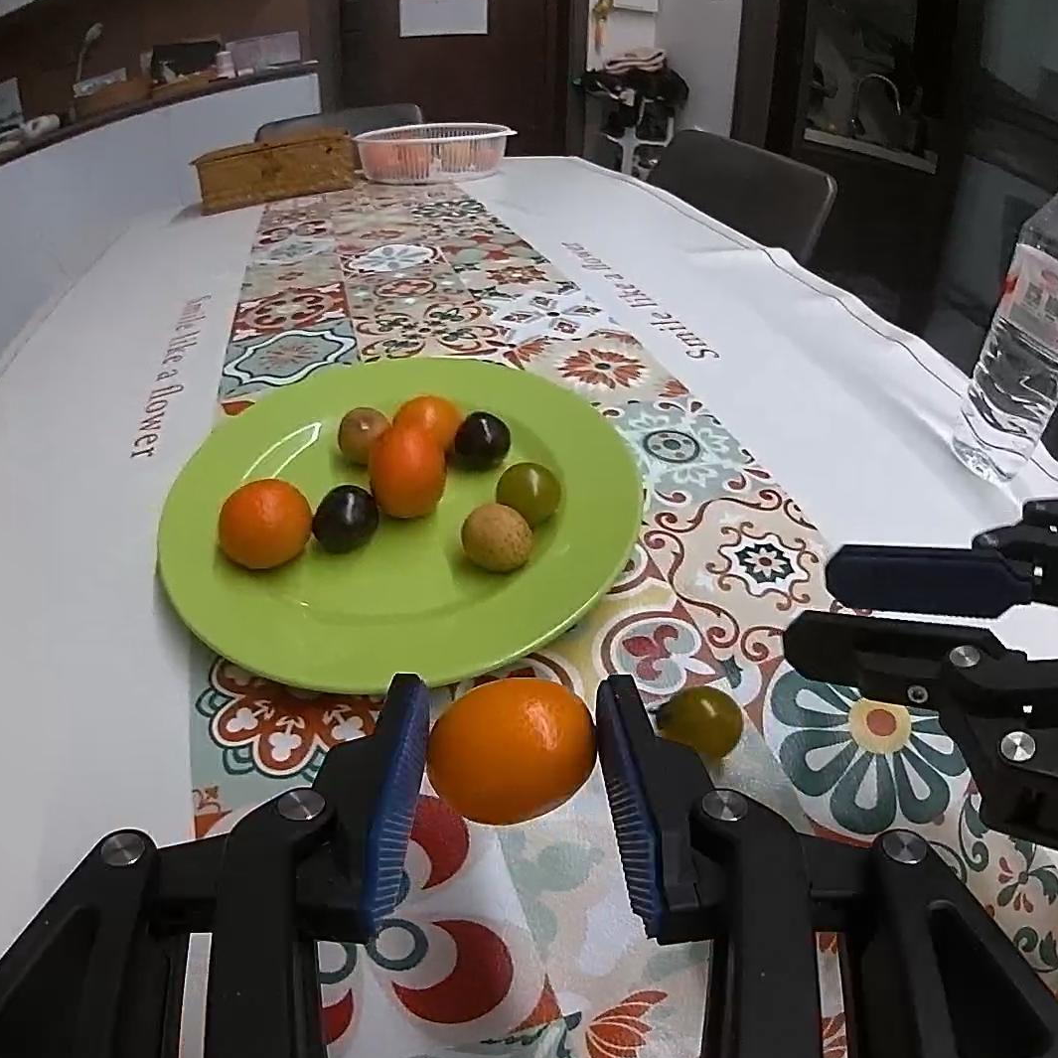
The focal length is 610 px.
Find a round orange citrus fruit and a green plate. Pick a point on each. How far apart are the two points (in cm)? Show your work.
Round orange citrus fruit: at (405, 459), depth ~ 24.3 cm
Green plate: at (322, 621), depth ~ 21.9 cm
Offset in the image plane ~ 6.8 cm
Depth offset = 24.3 - 21.9 = 2.4 cm
Total distance = sqrt(offset in the image plane**2 + depth offset**2) = sqrt(6.8**2 + 2.4**2) = 7.2 cm
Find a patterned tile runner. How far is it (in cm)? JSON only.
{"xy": [510, 1010], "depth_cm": 13.2}
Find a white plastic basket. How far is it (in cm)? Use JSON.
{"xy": [444, 150], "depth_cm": 77.4}
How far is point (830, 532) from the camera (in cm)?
27.0
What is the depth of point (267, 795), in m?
0.178
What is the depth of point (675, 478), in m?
0.296
